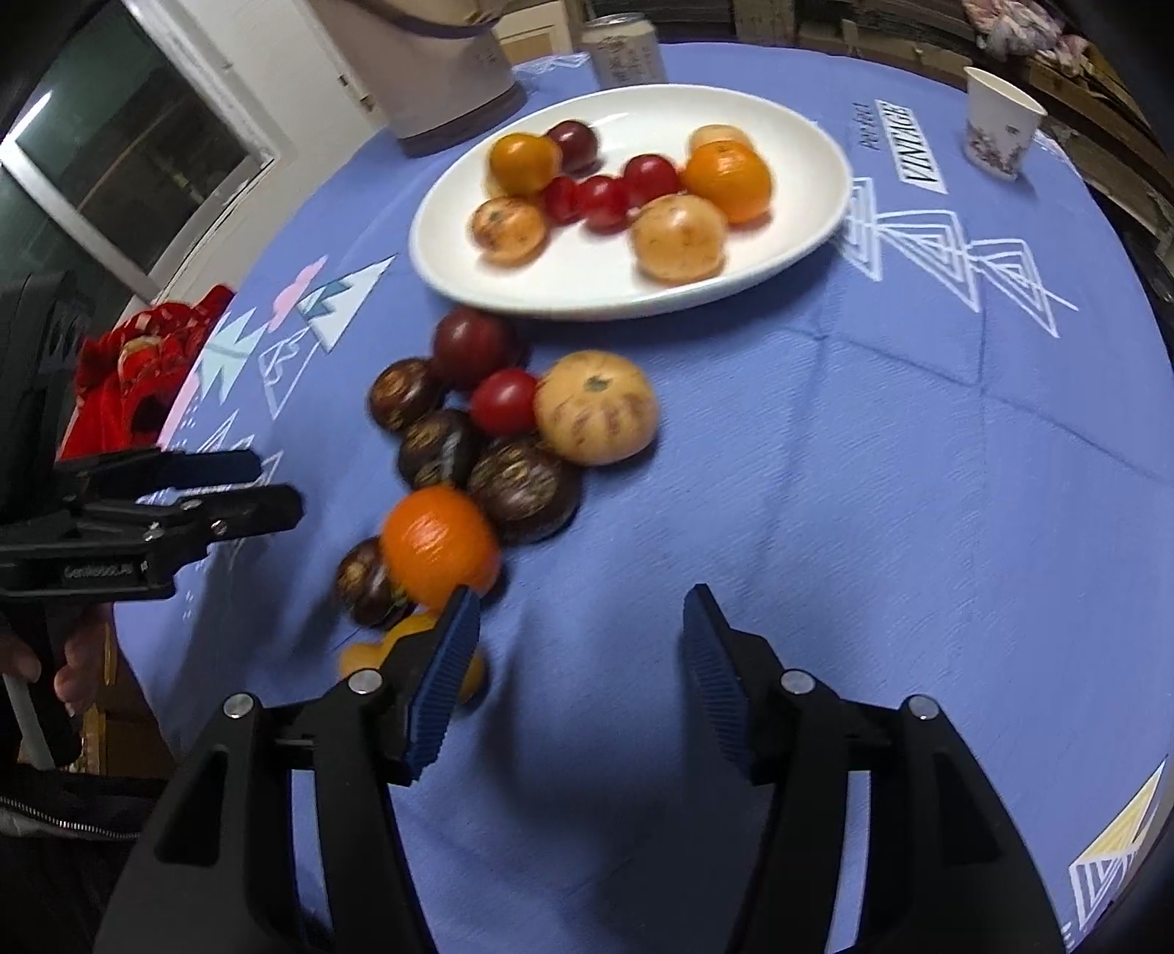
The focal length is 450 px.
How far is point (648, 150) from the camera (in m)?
0.245
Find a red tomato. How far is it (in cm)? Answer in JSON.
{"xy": [504, 401], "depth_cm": 17.4}
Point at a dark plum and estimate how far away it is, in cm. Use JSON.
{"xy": [473, 346], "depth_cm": 18.0}
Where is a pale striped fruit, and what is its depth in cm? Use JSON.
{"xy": [595, 407], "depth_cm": 14.9}
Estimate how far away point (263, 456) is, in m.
0.252
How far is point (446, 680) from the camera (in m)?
0.091
